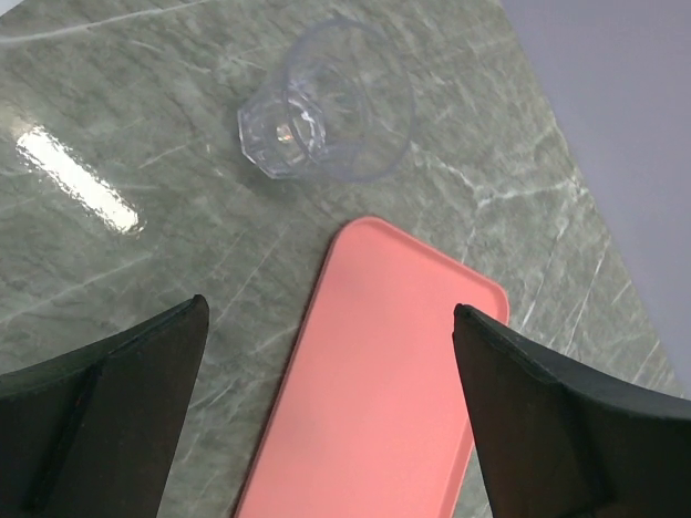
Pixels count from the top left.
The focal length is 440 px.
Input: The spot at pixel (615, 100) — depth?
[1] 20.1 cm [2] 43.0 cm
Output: [2] 43.0 cm
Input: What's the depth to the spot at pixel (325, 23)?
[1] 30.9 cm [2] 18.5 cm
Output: [1] 30.9 cm
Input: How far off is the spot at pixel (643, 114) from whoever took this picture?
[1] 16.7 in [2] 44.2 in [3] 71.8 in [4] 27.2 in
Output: [1] 16.7 in
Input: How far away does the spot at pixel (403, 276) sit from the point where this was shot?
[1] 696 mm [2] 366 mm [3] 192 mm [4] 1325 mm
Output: [2] 366 mm
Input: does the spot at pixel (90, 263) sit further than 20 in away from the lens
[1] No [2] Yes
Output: [1] No
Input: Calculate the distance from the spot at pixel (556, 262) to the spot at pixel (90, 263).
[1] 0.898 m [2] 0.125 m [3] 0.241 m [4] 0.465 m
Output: [4] 0.465 m
